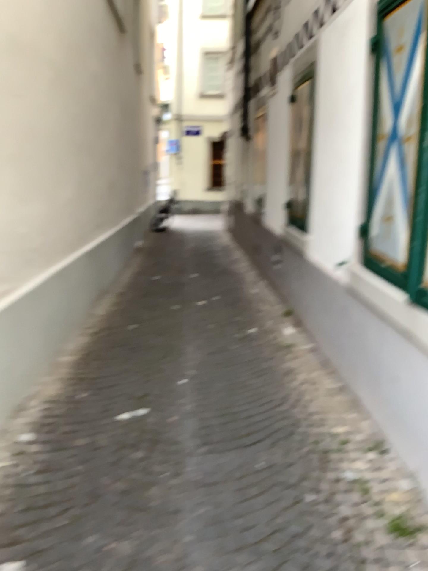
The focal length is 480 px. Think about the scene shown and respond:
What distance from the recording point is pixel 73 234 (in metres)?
4.32

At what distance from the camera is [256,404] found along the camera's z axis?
10.4 ft

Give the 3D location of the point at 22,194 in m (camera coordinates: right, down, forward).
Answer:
(-1.19, -0.56, 2.98)

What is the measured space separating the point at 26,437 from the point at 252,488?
125 cm

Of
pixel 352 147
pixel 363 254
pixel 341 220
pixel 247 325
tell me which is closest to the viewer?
pixel 363 254

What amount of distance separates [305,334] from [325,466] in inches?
82.3

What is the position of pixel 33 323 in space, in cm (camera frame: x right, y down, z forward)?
(-121, 26, 322)

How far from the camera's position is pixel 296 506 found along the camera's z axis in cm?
217

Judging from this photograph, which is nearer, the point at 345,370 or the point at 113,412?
the point at 113,412

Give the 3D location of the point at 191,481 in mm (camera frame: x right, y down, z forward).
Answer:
(-114, 970, 2363)

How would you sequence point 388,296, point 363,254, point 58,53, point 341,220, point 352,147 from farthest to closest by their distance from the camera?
point 58,53 → point 341,220 → point 352,147 → point 363,254 → point 388,296

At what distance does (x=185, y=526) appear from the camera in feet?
6.76

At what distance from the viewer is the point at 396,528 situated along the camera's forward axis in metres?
1.99

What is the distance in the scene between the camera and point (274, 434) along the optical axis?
278 centimetres

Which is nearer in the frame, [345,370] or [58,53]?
[345,370]

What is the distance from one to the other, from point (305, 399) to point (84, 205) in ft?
9.35

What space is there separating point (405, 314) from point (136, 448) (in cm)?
157

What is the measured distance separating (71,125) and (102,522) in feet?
10.7

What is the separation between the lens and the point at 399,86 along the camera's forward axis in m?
2.36

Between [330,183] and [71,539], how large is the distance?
2.87 meters

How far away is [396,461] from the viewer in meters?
2.40

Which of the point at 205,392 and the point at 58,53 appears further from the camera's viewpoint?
the point at 58,53

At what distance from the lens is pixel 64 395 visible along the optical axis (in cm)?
316
